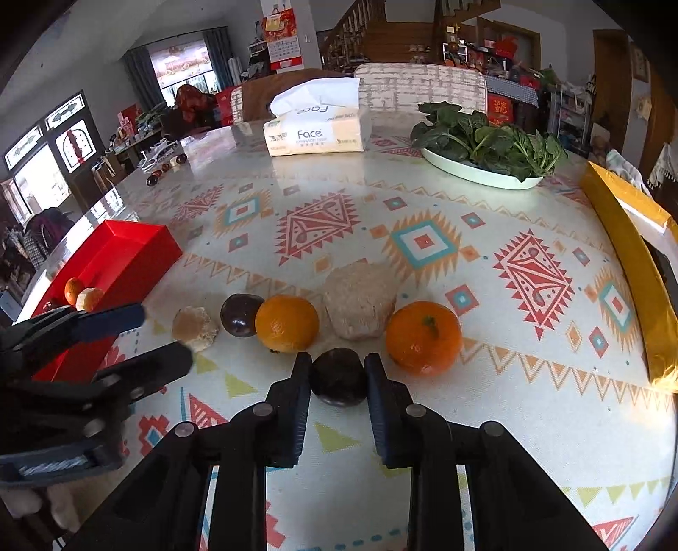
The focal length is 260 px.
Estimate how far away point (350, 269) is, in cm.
13.6
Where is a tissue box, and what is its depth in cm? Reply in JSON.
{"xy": [321, 129], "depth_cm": 29.2}
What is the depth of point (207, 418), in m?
0.124
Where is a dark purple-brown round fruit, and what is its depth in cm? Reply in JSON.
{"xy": [238, 308], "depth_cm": 14.1}
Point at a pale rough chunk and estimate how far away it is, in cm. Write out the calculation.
Location: (361, 291)
Opposite edges: (360, 262), (360, 338)
Apparent size = 338 − 262 = 76 px
Physical size ≈ 4.0 cm
Depth = focal length × physical size / apparent size = 260 × 4.0 / 76 = 13.7 cm
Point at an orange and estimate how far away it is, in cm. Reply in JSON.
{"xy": [424, 332], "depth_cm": 10.7}
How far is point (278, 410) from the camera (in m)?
0.080
